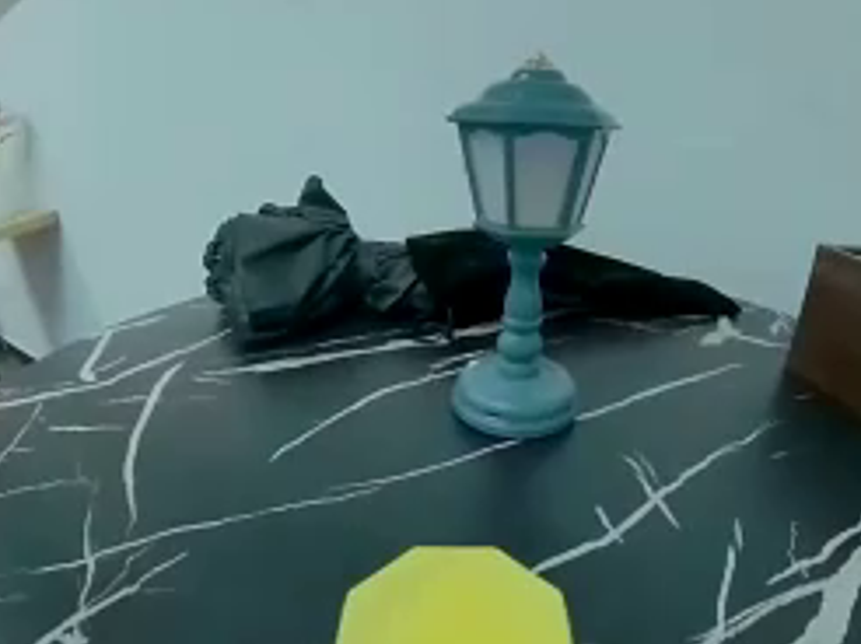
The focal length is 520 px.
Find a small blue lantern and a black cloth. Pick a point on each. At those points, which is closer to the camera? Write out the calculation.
Small blue lantern: pixel (537, 134), depth: about 21.2 cm
Black cloth: pixel (288, 271), depth: about 39.9 cm
Comparison: 21.2 < 39.9
Answer: small blue lantern
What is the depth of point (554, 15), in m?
0.478
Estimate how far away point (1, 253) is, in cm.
167.5
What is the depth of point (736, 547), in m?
0.214
